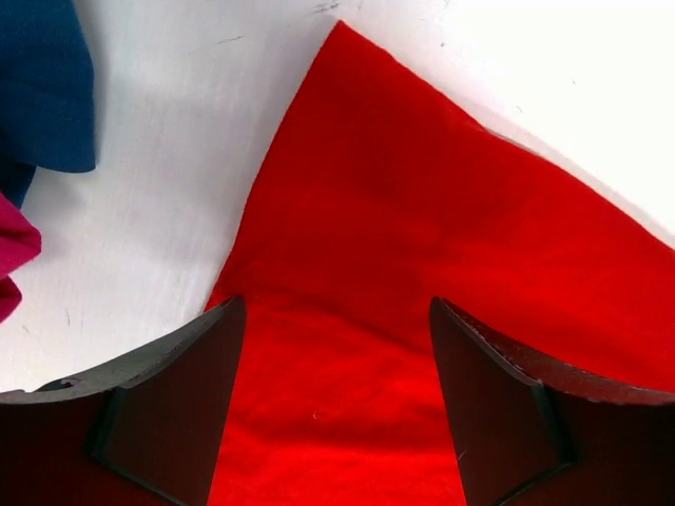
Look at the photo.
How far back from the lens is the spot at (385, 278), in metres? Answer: 0.166 m
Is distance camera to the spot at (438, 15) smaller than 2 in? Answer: no
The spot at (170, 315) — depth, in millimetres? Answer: 173 mm
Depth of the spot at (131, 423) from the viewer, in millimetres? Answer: 72 mm
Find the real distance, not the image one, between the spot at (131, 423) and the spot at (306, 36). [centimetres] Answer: 12.4 cm
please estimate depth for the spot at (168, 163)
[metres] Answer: 0.151 m
